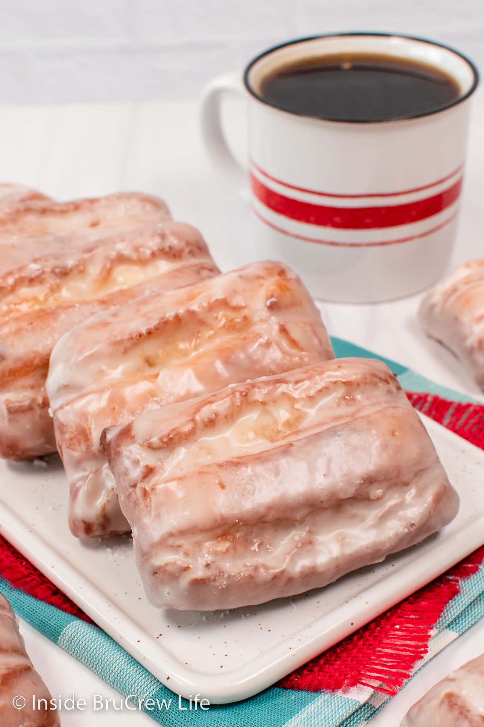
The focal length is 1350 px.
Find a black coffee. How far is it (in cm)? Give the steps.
Position in the image: (360, 87)
Edges: (263, 87), (458, 89)
Apparent size = sqrt((458 - 263)**2 + (89 - 87)**2) = 195 px
True size ~ 7.6 cm
Depth = focal length * true size / apparent size = 1350 * 7.6 / 195 = 52.6 cm
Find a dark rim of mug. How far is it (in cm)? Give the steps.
Position in the image: (366, 120)
Edges: (244, 77), (476, 81)
Apparent size = sqrt((476 - 244)**2 + (81 - 77)**2) = 232 px
True size ~ 8.7 cm
Depth = focal length * true size / apparent size = 1350 * 8.7 / 232 = 50.6 cm
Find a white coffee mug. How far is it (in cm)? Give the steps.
Position in the image: (350, 175)
Edges: (247, 66), (441, 273)
Apparent size = sqrt((441 - 247)**2 + (273 - 66)**2) = 284 px
True size ~ 10.9 cm
Depth = focal length * true size / apparent size = 1350 * 10.9 / 284 = 51.8 cm
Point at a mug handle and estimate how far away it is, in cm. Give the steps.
Position in the image: (216, 126)
Edges: (218, 76), (239, 185)
Apparent size = sqrt((239 - 218)**2 + (185 - 76)**2) = 111 px
True size ~ 4.7 cm
Depth = focal length * true size / apparent size = 1350 * 4.7 / 111 = 57.2 cm
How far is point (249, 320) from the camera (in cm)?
42.7
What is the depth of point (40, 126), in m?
0.719
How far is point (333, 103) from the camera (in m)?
0.514
